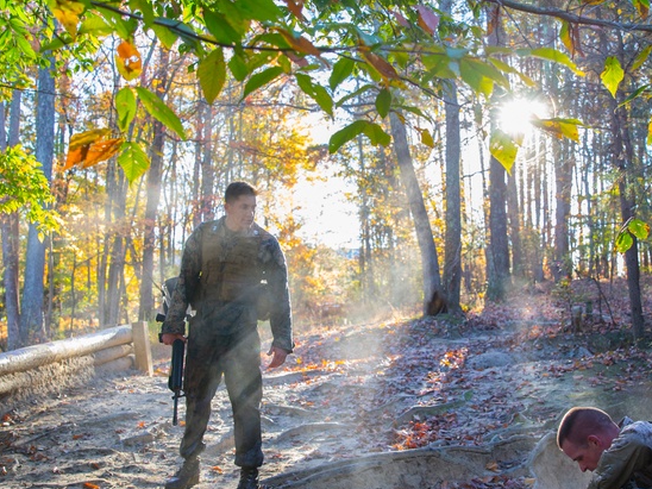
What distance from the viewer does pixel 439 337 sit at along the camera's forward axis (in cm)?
1315

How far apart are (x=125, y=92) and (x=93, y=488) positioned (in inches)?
174

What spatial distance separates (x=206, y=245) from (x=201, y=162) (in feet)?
59.0

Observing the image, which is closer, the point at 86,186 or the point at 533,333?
the point at 533,333

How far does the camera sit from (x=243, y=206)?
511 cm

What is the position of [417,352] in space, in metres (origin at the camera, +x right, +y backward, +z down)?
(1.65, -11.75, 1.95)

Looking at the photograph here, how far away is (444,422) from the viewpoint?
23.6 feet

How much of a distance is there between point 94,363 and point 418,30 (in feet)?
26.4

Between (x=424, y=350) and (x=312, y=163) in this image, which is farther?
(x=312, y=163)

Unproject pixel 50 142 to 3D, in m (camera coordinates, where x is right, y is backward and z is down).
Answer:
(-6.61, -16.43, -2.47)

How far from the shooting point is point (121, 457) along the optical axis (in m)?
6.29

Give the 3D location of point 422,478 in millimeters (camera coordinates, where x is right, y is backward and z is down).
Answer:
(836, -5590, 2004)

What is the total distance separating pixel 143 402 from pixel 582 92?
7181mm

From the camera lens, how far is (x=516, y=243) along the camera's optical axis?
82.7 ft

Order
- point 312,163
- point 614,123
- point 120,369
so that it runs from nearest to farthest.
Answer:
point 614,123 → point 120,369 → point 312,163

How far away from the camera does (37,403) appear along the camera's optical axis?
7.84m

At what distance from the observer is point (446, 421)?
23.7ft

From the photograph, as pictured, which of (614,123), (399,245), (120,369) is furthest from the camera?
(399,245)

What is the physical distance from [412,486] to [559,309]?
9.26 meters

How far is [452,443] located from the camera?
6.37 m

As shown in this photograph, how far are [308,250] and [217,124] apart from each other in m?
13.6

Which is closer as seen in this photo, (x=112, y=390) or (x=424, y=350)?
(x=112, y=390)

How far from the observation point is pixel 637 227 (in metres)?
3.22
